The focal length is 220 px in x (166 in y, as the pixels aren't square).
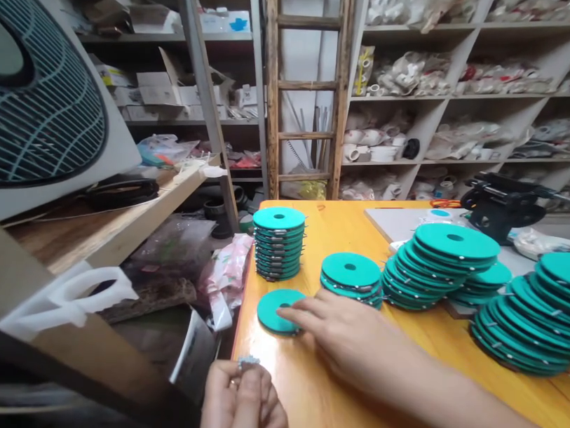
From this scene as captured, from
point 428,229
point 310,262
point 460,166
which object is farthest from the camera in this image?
point 460,166

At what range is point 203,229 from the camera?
0.62m

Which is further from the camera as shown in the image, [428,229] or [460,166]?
[460,166]

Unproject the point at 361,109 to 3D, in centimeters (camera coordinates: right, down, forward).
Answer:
(42.8, -77.4, 127.4)

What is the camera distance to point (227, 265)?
0.43m

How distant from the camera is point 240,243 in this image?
0.50 metres

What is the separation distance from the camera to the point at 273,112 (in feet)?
3.40

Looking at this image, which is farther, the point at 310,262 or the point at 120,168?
the point at 310,262

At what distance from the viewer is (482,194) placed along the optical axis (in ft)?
1.59

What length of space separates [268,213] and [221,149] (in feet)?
0.77

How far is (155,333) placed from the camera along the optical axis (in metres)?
0.32

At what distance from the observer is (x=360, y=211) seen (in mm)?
645

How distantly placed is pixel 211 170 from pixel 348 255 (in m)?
0.28

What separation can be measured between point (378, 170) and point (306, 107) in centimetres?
74.5

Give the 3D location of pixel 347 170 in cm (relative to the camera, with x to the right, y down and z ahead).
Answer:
(47.6, -44.8, 174.6)

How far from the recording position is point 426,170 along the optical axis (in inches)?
68.57

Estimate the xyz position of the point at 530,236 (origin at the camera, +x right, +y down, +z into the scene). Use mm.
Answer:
(509, 61, 488)

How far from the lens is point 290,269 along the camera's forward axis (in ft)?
1.23

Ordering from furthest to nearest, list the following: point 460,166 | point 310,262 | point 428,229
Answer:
point 460,166 > point 310,262 > point 428,229

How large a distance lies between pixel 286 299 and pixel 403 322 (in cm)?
16.7

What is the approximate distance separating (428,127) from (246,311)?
5.079 ft

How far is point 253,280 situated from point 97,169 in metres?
0.31
